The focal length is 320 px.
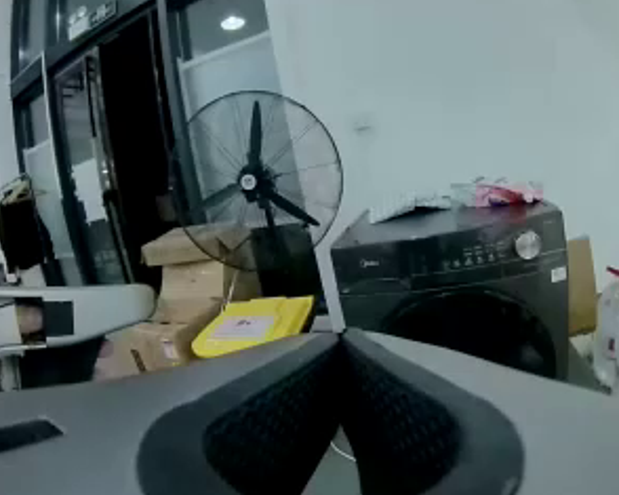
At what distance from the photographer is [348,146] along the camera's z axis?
144.4 centimetres

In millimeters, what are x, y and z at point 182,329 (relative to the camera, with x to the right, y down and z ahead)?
(-582, 388, 1455)

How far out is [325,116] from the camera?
1435 mm

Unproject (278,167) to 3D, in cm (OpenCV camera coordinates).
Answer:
(-13.7, -34.5, 135.8)

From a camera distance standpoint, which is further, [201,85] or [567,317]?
[201,85]

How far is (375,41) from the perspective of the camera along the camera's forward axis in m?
1.24

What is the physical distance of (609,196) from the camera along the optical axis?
43.39 inches

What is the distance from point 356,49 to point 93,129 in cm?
232.5

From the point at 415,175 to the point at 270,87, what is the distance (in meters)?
1.07

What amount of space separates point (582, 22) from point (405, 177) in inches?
44.92

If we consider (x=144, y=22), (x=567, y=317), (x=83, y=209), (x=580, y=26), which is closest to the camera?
(x=567, y=317)

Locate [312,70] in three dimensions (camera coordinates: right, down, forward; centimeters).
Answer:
(0.3, -84.9, 138.0)

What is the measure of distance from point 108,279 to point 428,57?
309.3 centimetres

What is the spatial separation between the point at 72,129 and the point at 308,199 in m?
2.59

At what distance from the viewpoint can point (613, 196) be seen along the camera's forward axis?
109.5 centimetres

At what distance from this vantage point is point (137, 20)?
187.6cm

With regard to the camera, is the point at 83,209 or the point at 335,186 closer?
the point at 335,186

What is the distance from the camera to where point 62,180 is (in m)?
2.61

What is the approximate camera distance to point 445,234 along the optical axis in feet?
2.29

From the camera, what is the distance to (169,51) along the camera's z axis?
1.84 metres

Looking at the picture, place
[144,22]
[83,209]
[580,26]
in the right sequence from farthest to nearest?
[83,209] → [144,22] → [580,26]

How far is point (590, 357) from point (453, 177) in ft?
3.60

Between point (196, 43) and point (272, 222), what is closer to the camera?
point (272, 222)
